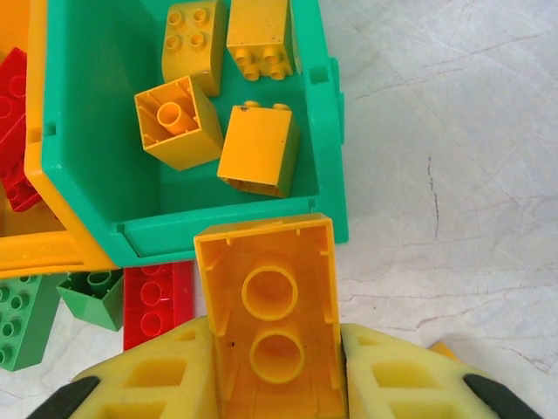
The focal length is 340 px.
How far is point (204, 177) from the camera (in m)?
0.208
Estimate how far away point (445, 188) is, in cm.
17.9
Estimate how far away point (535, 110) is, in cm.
17.5
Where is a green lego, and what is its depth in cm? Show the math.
Position in the image: (93, 294)
Endpoints: (64, 300), (122, 300)
Apparent size = 122 - 64 = 58 px
Physical size: about 3.3 cm
Depth = focal length * physical size / apparent size = 340 * 3.3 / 58 = 19.3 cm
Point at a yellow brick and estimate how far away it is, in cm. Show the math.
Position in the image: (196, 24)
Endpoints: (164, 43), (223, 49)
Apparent size = sqrt((223 - 164)^2 + (49 - 43)^2) = 59 px
Physical size: about 3.5 cm
Depth = focal length * physical size / apparent size = 340 * 3.5 / 59 = 20.2 cm
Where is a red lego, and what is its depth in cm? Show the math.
Position in the image: (159, 290)
Endpoints: (124, 306), (193, 305)
Apparent size = sqrt((193 - 124)^2 + (306 - 305)^2) = 69 px
Physical size: about 3.7 cm
Depth = focal length * physical size / apparent size = 340 * 3.7 / 69 = 18.2 cm
